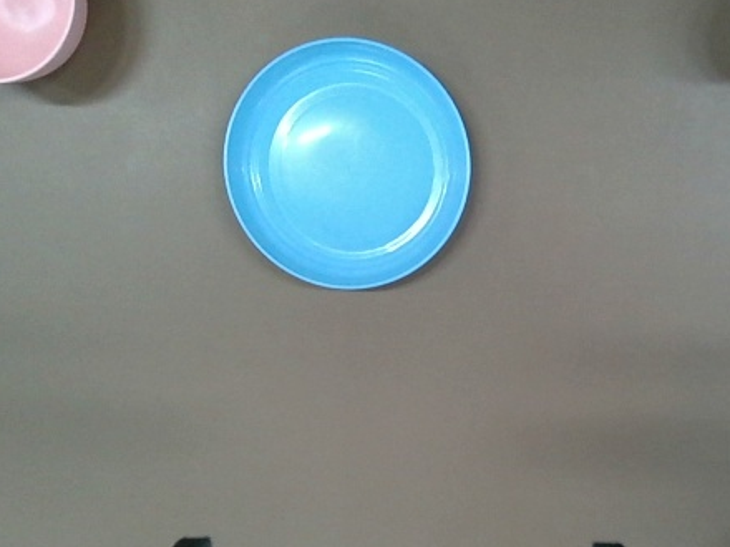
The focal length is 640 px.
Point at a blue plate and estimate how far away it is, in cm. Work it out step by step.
Pixel: (349, 161)
Endpoints: (347, 38), (347, 289)
Apparent span = 289 - 38 = 251 px
Actual span ~ 20.0 cm
Distance = focal length * actual span / apparent span = 640 * 20.0 / 251 = 51.0 cm
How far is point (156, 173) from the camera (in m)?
0.54
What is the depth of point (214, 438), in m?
0.58
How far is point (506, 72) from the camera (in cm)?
52.8
